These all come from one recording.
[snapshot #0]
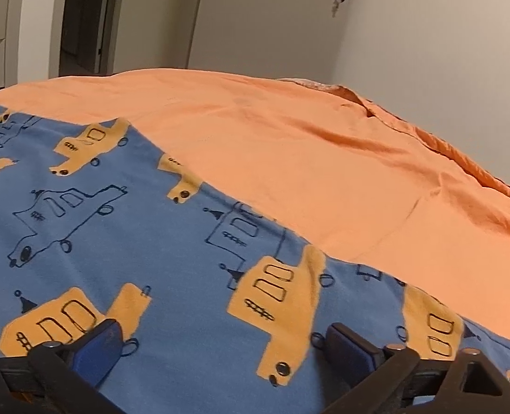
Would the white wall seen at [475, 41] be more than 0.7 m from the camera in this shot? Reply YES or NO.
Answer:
YES
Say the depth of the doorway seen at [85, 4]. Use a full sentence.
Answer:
In camera coordinates, the doorway seen at [85, 4] has a depth of 2.859 m.
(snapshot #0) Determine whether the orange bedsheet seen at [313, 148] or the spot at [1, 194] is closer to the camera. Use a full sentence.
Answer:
Of the spot at [1, 194] and the orange bedsheet seen at [313, 148], the one nearer the lens is the spot at [1, 194].
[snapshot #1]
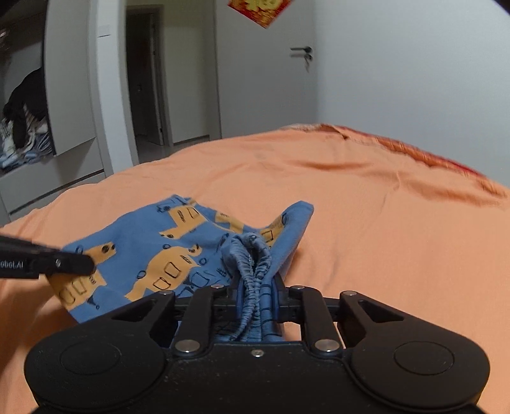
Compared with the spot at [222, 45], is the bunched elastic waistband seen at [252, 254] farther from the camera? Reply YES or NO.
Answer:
NO
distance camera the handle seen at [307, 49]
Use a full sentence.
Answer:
By my estimate, the handle seen at [307, 49] is 1.429 m from the camera.
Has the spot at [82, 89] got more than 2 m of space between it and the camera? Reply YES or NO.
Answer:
NO
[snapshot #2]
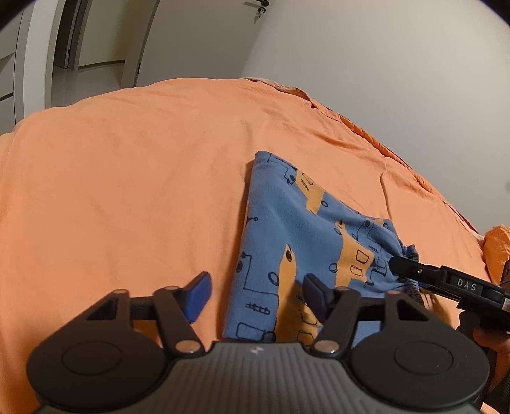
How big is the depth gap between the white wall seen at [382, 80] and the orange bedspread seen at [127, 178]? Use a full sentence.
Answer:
Behind the orange bedspread seen at [127, 178], at a greater camera distance, sits the white wall seen at [382, 80], by 1.107 m.
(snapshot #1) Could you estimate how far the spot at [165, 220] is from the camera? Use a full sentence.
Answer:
Measured from the camera, the spot at [165, 220] is 0.246 m away.
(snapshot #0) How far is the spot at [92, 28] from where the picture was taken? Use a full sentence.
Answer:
The distance between the lens and the spot at [92, 28] is 2.832 m.
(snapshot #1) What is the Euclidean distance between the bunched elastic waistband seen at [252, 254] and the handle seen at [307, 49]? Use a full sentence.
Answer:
The real-world distance between the bunched elastic waistband seen at [252, 254] and the handle seen at [307, 49] is approximately 1.852 m.
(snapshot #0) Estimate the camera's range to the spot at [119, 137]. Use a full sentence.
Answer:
From where the picture was taken, the spot at [119, 137] is about 0.291 m away.
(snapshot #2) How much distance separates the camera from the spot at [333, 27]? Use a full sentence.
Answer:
The distance between the camera and the spot at [333, 27] comes out to 1.203 m.
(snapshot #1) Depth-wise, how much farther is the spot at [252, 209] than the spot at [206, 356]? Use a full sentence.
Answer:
Measured from the camera, the spot at [252, 209] sits behind the spot at [206, 356] by 0.272 m.
